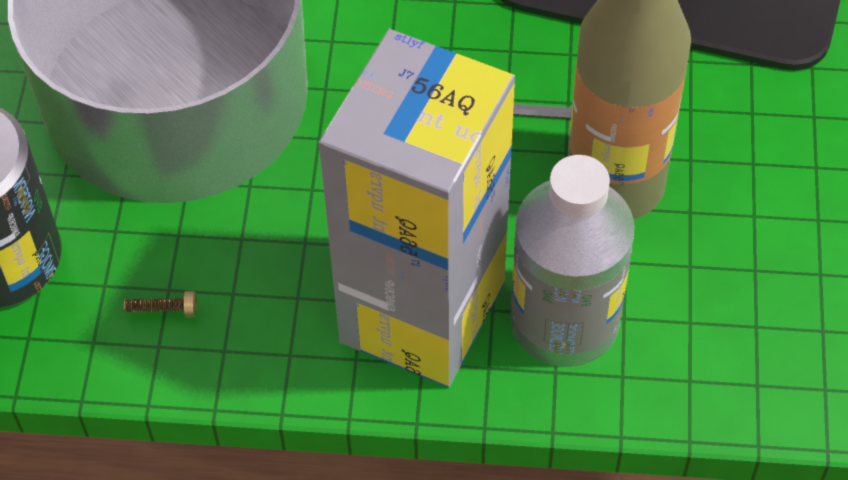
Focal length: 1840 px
is the camera less than 0.4 meters away from the bottle @ (x=570, y=264)
Answer in JSON.
Answer:
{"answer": false}
Let me know the depth of the box @ (x=418, y=204). Report lengths in meters. Roughly is fine. Answer in JSON.
Answer:
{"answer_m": 0.88}
Quick sanity check: the point at (x=182, y=77) more than 0.9 meters out from the camera? Answer in JSON.
Answer:
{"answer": true}
Compute the norm of the vector from the bottle @ (x=570, y=264) to the box @ (x=418, y=204). Report lengths in meters. Roughly is fine. Answer in JSON.
Answer:
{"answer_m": 0.11}
How far back from the lens is the bolt @ (x=165, y=304)? Report lengths in meters. Roughly is fine. Answer in JSON.
Answer:
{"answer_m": 1.05}
Check: the point at (x=410, y=336) nearer than 1.7 meters to camera? Answer in JSON.
Answer:
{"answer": true}
